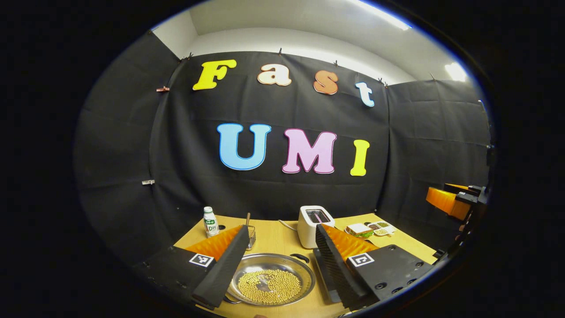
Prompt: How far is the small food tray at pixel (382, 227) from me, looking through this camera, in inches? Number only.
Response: 21.7

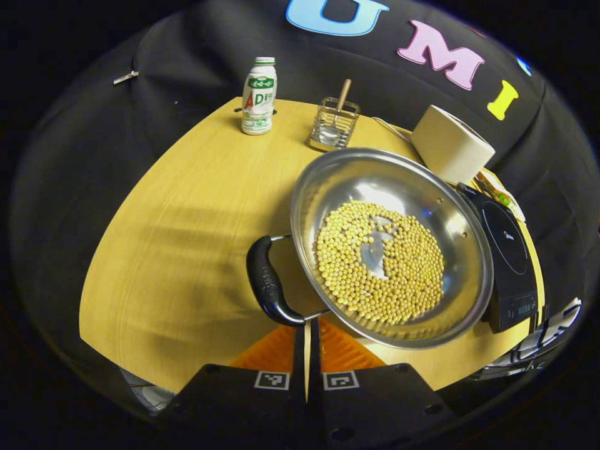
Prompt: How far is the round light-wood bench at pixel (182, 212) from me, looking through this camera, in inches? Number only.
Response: 9.2

